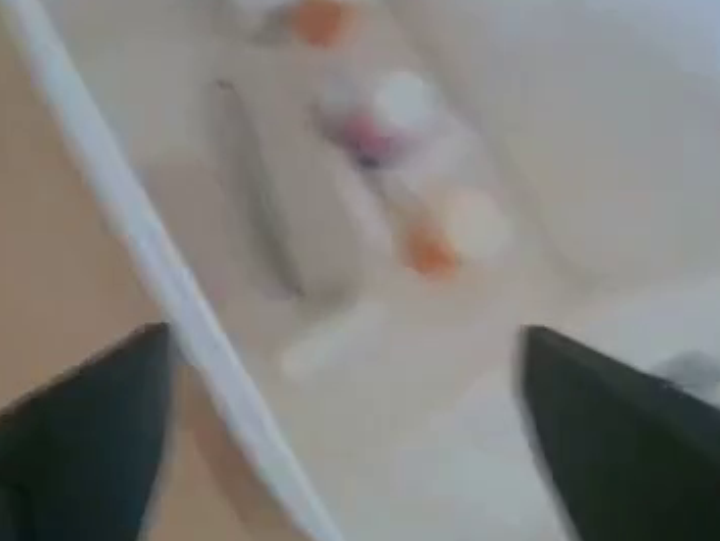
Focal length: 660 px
[request] Work out how far pixel column 190, row 60 is from pixel column 419, row 143. [cm]
[reply] ~17.2 centimeters
[request] Give me the direct distance from pixel column 170, row 109 to pixel column 537, row 115. [cm]
[reply] ~25.1 centimeters
[request] Is pixel column 718, row 101 more distant from the camera than 90 centimeters? Answer yes or no.
[reply] No
[request] What's the z-distance of pixel column 600, row 211 from the camera, in cm?
[reply] ~46.0 centimeters
[request] Is pixel column 170, row 109 in excess of 30 centimeters from the lens? Answer yes or no.
[reply] Yes
[request] Find the depth of pixel column 419, row 143. [cm]
[reply] ~48.1 centimeters
[request] Could you estimate how far pixel column 190, row 60 is from the camera, in cm?
[reply] ~45.0 centimeters
[request] Tell me the distance between the camera and pixel column 398, row 127. [cm]
[reply] ~42.1 centimeters
